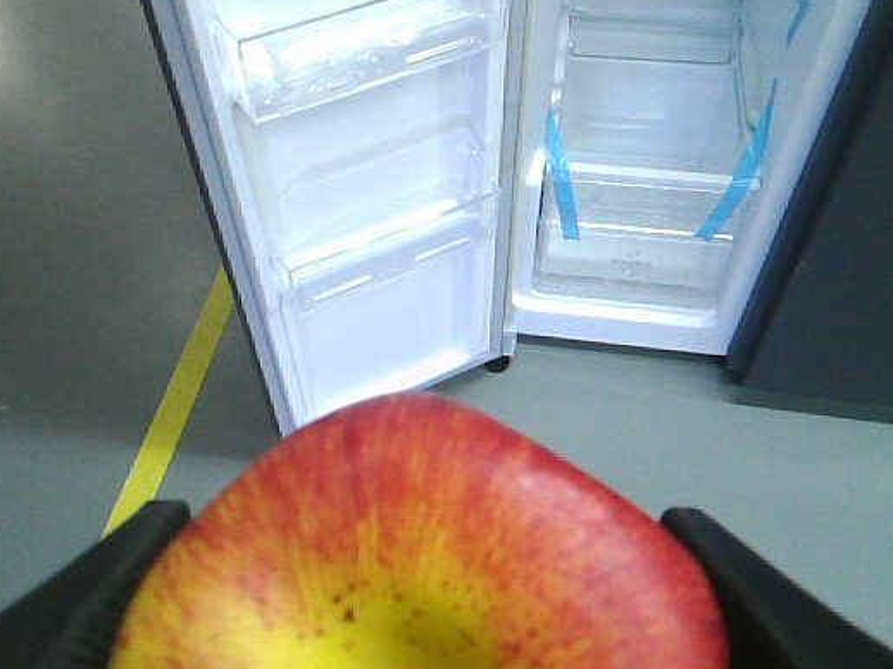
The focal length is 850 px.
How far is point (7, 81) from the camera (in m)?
2.043
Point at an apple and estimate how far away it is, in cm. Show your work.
Pixel: (416, 606)
Edge pixels: (137, 593), (712, 593)
Span in pixels = 712 - 137 = 575 px
Real span ≈ 6.2 cm
Depth = focal length × real span / span in pixels = 850 × 6.2 / 575 = 9.2 cm
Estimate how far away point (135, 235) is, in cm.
169.3
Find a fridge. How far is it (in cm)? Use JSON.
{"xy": [454, 161], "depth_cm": 102.9}
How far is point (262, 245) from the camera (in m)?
0.957
